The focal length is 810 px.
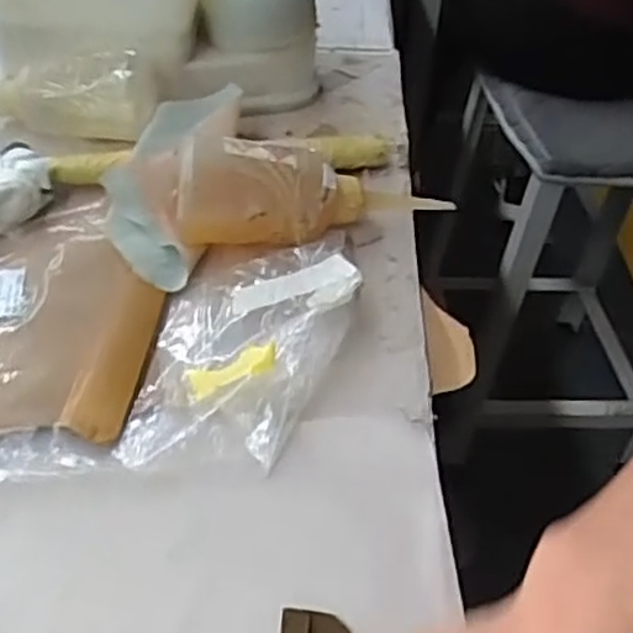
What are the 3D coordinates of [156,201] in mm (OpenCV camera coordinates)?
(-102, -73, 501)

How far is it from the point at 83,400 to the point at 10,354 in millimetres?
51

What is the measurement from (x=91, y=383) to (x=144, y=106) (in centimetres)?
25.8

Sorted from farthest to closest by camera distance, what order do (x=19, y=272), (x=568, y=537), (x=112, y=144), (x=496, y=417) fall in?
1. (x=496, y=417)
2. (x=112, y=144)
3. (x=19, y=272)
4. (x=568, y=537)

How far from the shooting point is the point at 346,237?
20.10 inches

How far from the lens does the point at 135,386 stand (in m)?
0.42

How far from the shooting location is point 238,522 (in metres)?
0.36

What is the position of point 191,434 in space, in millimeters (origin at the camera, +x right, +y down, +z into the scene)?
(-61, 57, 391)

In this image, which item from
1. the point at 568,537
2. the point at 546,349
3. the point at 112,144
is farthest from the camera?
the point at 546,349

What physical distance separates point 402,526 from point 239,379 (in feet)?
0.33

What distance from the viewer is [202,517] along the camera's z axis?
0.36 metres

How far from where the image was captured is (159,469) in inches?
14.88

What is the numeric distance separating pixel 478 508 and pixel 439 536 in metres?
0.95

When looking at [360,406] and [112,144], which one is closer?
[360,406]

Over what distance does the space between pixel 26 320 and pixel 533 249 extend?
2.484 ft

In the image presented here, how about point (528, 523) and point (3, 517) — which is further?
point (528, 523)

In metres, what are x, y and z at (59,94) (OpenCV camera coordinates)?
(-0.185, -0.160, 0.559)

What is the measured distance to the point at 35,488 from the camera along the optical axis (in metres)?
0.35

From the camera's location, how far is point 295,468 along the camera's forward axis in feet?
1.26

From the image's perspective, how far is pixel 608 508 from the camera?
13.36 inches

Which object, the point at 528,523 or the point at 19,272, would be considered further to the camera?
the point at 528,523

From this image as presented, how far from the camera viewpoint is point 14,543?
344 millimetres

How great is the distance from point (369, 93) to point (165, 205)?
24.9 cm
